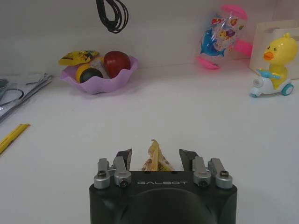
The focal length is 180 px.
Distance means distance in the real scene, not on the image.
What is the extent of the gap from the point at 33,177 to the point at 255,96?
0.438 metres

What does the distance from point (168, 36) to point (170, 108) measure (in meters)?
0.300

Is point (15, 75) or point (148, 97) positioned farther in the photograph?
point (15, 75)

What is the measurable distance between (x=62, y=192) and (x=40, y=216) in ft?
0.110

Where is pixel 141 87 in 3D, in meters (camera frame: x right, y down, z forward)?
(-0.016, -0.070, 0.496)

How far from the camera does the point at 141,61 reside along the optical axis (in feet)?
2.031

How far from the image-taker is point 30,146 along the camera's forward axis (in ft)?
1.062

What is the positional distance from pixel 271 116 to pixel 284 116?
22mm

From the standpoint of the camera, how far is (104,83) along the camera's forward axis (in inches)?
17.57

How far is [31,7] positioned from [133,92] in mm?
399

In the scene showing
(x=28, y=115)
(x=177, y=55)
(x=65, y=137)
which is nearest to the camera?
(x=65, y=137)

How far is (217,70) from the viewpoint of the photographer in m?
0.541

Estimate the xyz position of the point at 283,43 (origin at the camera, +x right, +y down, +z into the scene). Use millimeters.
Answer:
(256, -130, 341)

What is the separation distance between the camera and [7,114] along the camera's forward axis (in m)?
0.431

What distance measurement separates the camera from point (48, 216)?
215 mm

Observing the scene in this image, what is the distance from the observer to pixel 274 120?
32.3 centimetres

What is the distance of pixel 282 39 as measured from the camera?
346 mm

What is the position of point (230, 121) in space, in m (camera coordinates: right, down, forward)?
(0.152, 0.016, 0.333)

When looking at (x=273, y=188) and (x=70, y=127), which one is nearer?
(x=273, y=188)

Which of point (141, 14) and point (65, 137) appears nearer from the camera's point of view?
point (65, 137)

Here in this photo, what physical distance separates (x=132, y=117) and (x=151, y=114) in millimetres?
40

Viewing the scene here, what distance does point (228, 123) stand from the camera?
1.081ft

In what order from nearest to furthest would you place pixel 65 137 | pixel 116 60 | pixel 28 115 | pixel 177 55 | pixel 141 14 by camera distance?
pixel 65 137, pixel 28 115, pixel 116 60, pixel 141 14, pixel 177 55
